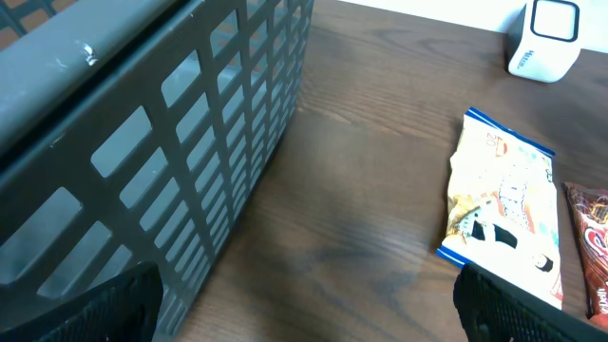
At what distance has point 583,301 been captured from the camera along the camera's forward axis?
12.37 inches

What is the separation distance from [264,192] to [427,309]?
0.209 meters

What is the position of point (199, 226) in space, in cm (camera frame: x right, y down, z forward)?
(-7.1, 3.7, 20.3)

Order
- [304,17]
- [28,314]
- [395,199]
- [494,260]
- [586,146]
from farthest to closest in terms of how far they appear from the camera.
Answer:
[586,146] > [395,199] > [494,260] > [304,17] > [28,314]

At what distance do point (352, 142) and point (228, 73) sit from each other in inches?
10.46

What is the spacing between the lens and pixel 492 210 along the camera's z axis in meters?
0.332

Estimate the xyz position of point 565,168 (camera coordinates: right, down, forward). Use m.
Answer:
(0.351, -0.003, 0.414)

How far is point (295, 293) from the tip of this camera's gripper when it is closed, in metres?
0.223

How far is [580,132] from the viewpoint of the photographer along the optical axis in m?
0.457

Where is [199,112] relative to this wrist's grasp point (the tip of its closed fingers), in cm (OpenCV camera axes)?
(-5.1, -6.2, 5.4)

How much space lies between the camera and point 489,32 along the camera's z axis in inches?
23.23

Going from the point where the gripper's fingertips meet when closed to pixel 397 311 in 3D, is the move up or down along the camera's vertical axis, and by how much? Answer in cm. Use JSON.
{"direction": "down", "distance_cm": 10.2}

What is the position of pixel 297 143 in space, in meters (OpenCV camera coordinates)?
(-0.012, -0.036, 0.405)

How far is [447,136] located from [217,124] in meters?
0.360

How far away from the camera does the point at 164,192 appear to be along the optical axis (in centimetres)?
15.1

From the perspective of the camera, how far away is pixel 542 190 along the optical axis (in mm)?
352

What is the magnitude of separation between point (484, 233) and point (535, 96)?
318 mm

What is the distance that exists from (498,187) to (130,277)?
0.378m

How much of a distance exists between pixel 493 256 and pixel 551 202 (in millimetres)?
106

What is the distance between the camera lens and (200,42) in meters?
0.122

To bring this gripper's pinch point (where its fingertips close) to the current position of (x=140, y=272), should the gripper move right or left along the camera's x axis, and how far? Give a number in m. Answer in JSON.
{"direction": "left", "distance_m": 0.048}

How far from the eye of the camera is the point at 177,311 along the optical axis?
231 mm

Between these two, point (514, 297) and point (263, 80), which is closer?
point (514, 297)

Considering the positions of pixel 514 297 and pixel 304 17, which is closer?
pixel 514 297

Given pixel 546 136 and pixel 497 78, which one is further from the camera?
pixel 497 78

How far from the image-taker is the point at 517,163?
371 millimetres

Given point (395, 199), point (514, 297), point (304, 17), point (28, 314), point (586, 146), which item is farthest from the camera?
point (586, 146)
